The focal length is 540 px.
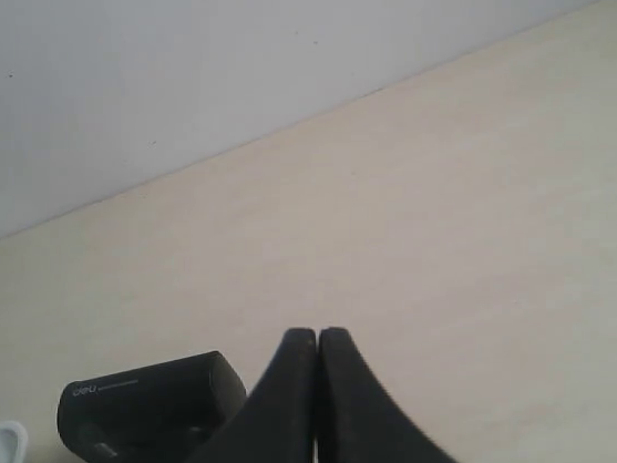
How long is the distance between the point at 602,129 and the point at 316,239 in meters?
0.250

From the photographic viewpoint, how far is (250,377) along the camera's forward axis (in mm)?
375

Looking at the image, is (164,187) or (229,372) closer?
(229,372)

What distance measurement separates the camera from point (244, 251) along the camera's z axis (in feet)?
1.565

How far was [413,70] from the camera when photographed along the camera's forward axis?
0.609m

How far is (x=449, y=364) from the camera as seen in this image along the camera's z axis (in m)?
0.332

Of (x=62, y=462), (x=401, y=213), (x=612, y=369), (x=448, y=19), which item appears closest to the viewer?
(x=612, y=369)

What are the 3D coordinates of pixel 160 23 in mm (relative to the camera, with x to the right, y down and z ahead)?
(-142, -199, 523)

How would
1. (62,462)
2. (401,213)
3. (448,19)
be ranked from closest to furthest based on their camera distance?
(62,462) → (401,213) → (448,19)

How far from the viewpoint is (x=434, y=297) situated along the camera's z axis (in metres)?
0.373

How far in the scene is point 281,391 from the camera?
3.49 inches

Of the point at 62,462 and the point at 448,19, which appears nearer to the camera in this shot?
the point at 62,462

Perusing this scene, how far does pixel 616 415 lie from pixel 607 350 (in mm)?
40

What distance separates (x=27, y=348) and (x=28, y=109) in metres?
0.236

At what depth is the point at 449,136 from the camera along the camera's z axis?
0.505 meters

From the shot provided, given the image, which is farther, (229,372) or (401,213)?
(401,213)

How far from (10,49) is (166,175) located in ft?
0.636

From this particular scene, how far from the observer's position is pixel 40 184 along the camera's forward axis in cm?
60.0

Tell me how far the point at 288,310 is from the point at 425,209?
0.138 metres

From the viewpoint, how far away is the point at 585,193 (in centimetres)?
39.8

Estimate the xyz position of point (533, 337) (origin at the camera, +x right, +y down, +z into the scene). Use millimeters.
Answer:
(134, 63, 327)

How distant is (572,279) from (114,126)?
45.9 centimetres

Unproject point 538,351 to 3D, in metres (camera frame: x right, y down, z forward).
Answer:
(0.134, 0.070, 0.320)
